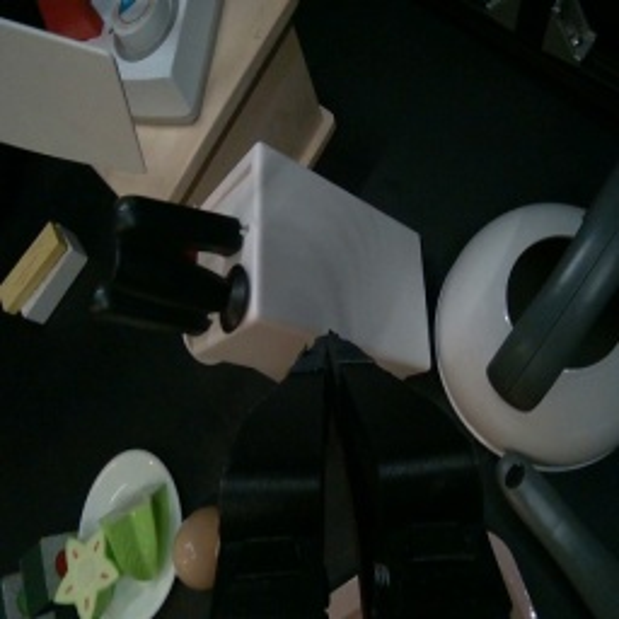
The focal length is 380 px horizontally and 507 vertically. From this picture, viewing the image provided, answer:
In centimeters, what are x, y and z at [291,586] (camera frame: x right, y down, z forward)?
(-0.3, 3.7, 6.7)

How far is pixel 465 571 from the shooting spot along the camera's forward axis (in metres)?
0.068

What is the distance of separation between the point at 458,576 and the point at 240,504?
1.59 inches

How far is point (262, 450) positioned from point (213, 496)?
0.246 m

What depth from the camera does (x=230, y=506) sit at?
71 millimetres

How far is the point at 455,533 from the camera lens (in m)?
0.071

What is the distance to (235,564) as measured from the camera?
0.069m

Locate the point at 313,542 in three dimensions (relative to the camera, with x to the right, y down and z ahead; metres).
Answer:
(0.001, 0.033, 0.071)

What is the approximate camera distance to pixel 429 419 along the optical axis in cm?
8.6

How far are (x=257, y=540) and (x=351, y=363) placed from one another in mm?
54

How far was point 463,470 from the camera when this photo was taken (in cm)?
7.3

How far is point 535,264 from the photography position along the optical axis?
201mm

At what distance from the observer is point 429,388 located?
9.87 inches

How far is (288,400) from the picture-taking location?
0.096 m

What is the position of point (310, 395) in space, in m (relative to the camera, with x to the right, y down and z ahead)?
(0.000, 0.017, 0.099)
